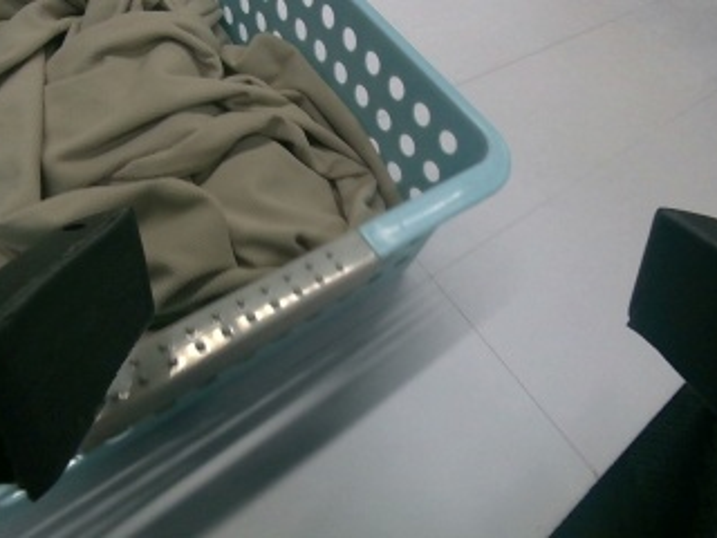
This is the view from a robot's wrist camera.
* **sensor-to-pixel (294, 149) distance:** 19.2 centimetres.
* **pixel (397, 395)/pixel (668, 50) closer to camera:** Pixel (397, 395).
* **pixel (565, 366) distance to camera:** 21.6 centimetres.
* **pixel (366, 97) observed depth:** 19.5 centimetres.
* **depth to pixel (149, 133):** 17.1 centimetres.
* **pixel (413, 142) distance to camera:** 18.5 centimetres.
